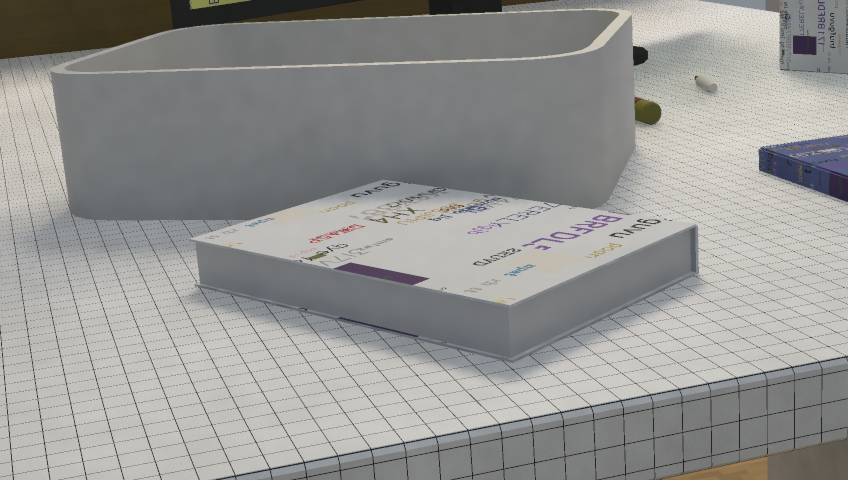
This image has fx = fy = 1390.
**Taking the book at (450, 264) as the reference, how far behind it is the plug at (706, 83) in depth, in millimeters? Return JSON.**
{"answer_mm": 418}

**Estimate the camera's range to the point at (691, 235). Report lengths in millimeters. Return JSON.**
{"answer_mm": 548}

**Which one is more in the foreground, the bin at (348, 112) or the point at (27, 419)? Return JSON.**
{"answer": "point at (27, 419)"}

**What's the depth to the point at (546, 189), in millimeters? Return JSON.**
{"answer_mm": 647}

